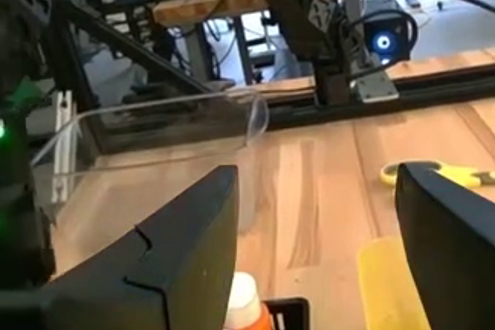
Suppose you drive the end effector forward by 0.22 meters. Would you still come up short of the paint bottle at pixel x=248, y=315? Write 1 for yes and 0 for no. 0
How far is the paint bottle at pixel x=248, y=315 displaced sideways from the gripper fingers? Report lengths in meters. Maybe 0.031 meters to the left.
